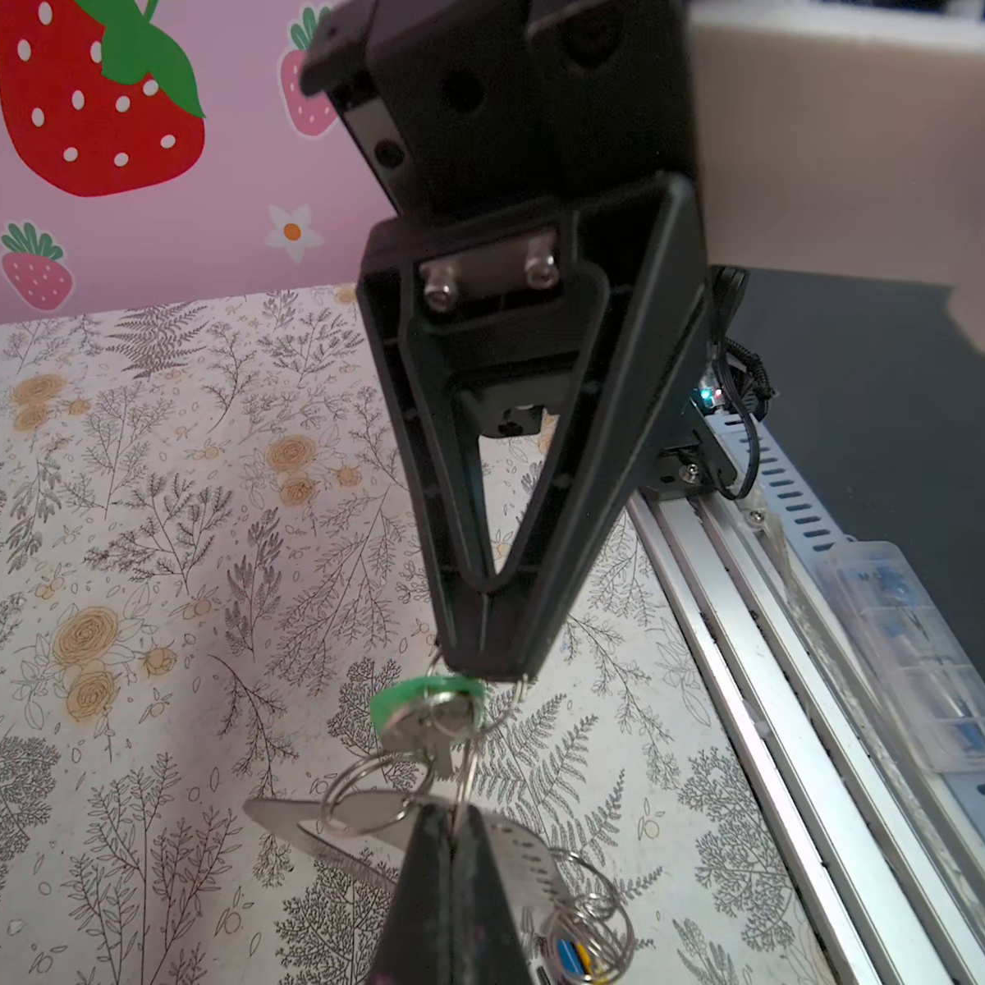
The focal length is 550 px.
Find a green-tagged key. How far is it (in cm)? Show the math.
Pixel: (428, 709)
Opposite edges: (382, 690), (473, 736)
Size in the image = sqrt((473 - 382)^2 + (736 - 690)^2) = 102 px
Physical size ≈ 1.8 cm
Depth = focal length * physical size / size in the image = 550 * 1.8 / 102 = 9.7 cm
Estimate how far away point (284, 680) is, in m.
0.328
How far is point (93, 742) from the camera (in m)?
0.309
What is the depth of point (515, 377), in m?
0.120
